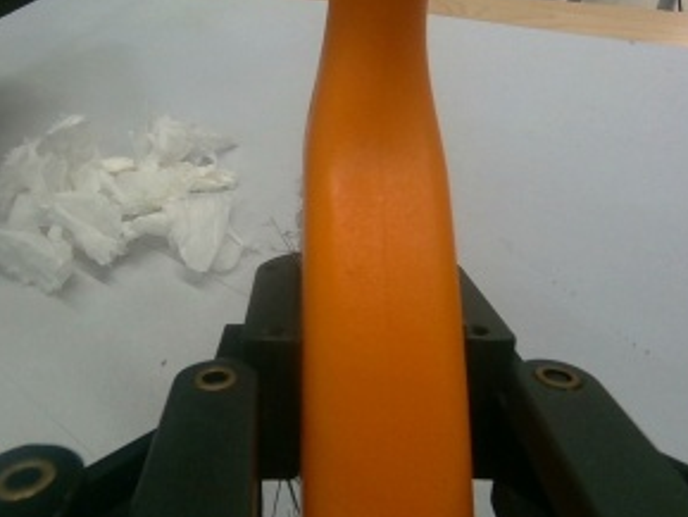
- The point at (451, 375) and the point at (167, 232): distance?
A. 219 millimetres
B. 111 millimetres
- A
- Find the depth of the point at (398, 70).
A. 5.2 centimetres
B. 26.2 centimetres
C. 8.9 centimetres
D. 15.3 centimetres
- C
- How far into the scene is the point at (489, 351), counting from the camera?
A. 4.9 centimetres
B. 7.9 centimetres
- B
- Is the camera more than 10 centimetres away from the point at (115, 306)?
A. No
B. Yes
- B
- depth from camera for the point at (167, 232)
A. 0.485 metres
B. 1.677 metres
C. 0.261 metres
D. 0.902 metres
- C
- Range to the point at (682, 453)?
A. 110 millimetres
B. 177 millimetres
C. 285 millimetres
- B
